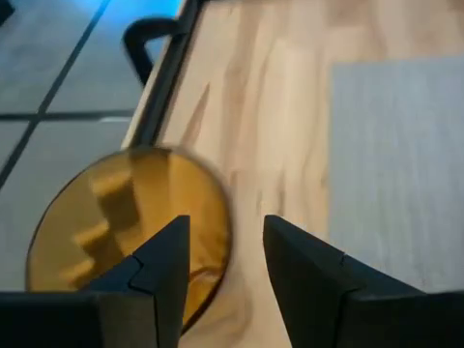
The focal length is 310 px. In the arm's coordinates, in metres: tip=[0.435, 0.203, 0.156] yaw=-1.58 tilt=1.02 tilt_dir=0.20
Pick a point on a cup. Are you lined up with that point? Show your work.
Cup: pixel (131, 232)
Spot straight below the gripper: (285, 322)
Gap right in the picture ≈ -0.052 m
Gap up in the picture ≈ 0.018 m
Picture right, in the arm's axes = (cos(yaw), sin(yaw)) = (cos(-1.58), sin(-1.58)) = (-0.009, -1.000)
Picture up, in the arm's axes = (-sin(yaw), cos(yaw)) = (1.000, -0.009)
Move = gap right × picture right + gap up × picture up = -0.052 × (-0.009, -1.000) + 0.018 × (1.000, -0.009) = (0.018, 0.052) m
Goal = tip + move = (0.435, 0.203) + (0.018, 0.052) = (0.453, 0.255) m
Distance to move = √(0.018² + 0.052²) = 0.055 m
Lined up (within 0.02 m)? 0.055 ≥ 0.02, so no
